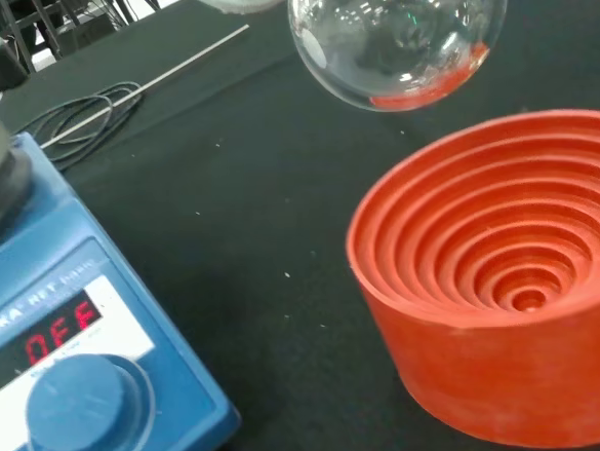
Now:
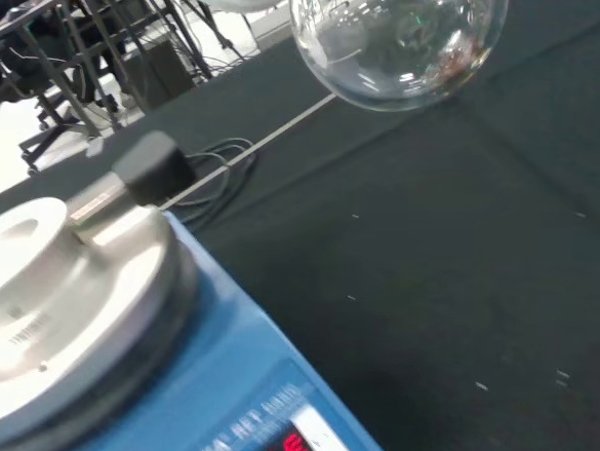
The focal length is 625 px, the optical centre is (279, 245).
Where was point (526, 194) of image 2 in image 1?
[361, 118]
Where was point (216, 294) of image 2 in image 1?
[46, 196]
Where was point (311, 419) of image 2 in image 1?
[101, 286]
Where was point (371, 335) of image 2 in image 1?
[205, 241]
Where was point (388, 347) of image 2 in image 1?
[216, 249]
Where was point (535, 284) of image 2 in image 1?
[349, 189]
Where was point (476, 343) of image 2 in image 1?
[289, 240]
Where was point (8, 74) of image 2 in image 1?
out of view
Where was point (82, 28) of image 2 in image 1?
out of view
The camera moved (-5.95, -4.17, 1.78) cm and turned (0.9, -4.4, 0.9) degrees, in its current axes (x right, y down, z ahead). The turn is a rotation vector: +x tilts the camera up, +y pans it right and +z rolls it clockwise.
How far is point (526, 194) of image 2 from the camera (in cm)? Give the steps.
Match in image 1: (361, 118)
Lens distortion: small
Without the rotation = (361, 118) rotated by (-0.9, 4.4, -0.9) degrees = (408, 125)
Parallax in x = 408 - 526 = -118 px
Pixels from centre = 408 - 279 = 129 px
Depth = (focal length * move right - pixels from centre * move ahead) / parallax = (625 * (-5.95) - 129 * 1.78) / (-118) = (-3718.75 - 229.62) / (-118) = -3948.37 / (-118) = 33.5 cm
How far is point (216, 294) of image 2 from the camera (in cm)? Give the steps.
Match in image 1: (46, 196)
Lens distortion: small
Without the rotation = (46, 196) rotated by (-0.9, 4.4, -0.9) degrees = (99, 210)
Parallax in x = 99 - 216 = -117 px
Pixels from centre = 99 - 279 = -180 px
Depth = (focal length * move right - pixels from centre * move ahead) / parallax = (625 * (-5.95) - (-180) * 1.78) / (-117) = (-3718.75 - (-320.4)) / (-117) = -3398.35 / (-117) = 29.0 cm
